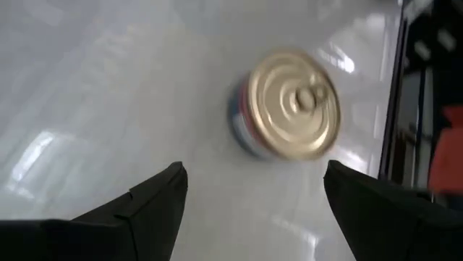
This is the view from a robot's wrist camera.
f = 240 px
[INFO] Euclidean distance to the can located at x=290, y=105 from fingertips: 7.9 centimeters.
